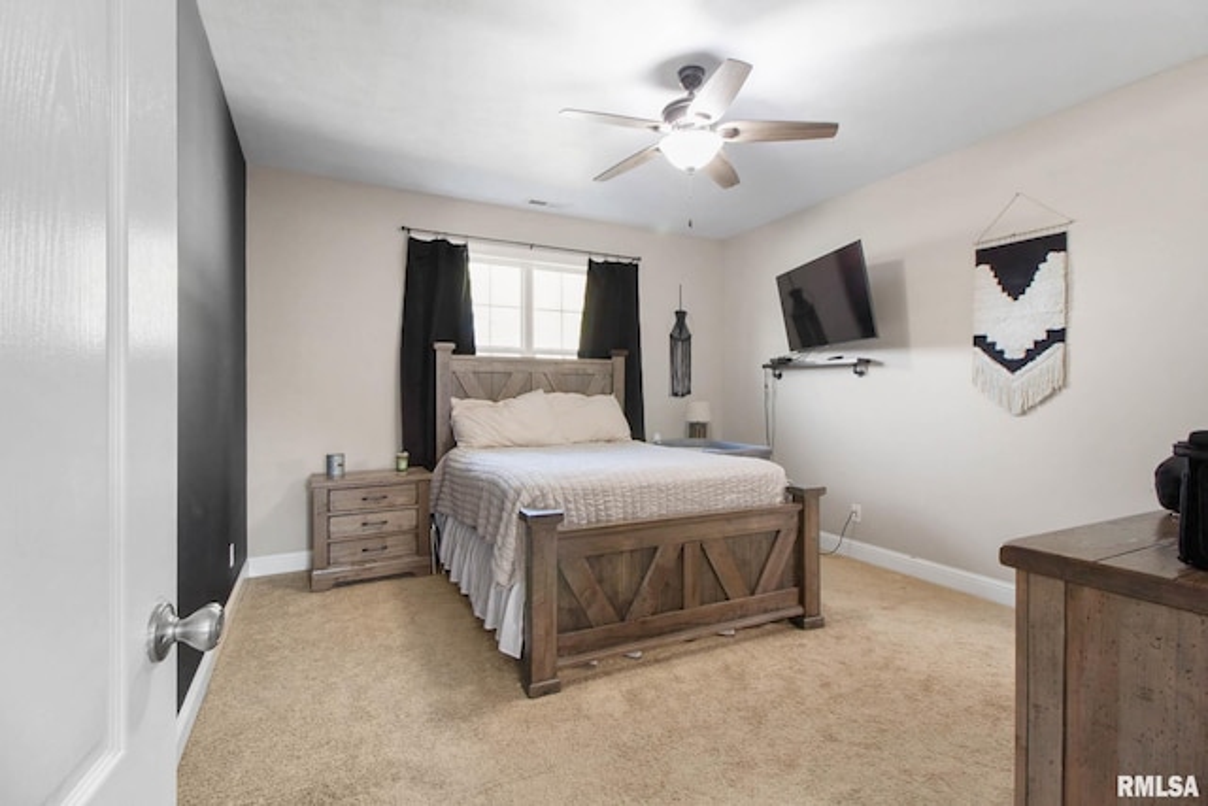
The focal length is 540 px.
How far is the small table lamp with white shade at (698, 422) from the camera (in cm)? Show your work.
Opposite edges: (698, 400), (698, 439)
Actual size ≈ 35.8 cm
Apparent size = 439 - 400 = 39 px
Depth = focal length · actual size / apparent size = 540 · 35.8 / 39 = 495.7 cm
